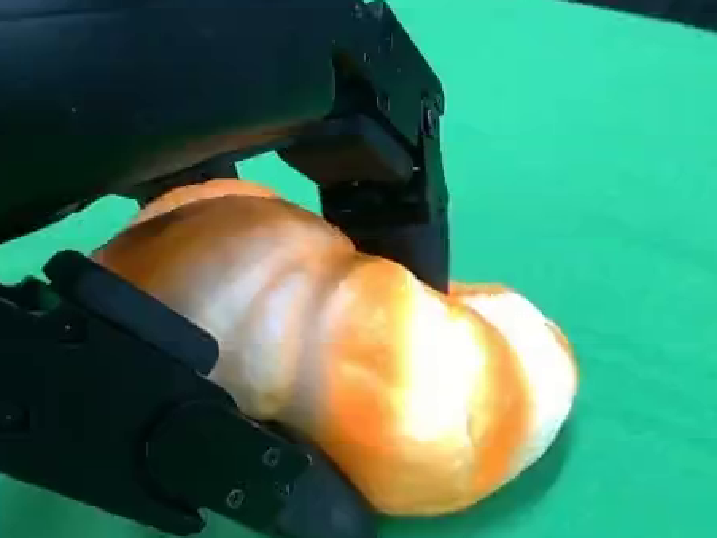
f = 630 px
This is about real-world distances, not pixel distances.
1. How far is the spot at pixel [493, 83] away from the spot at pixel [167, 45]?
30.7 centimeters
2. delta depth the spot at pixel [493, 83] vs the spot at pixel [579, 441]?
20.1 centimeters
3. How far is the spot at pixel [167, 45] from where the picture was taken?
6.9 centimeters
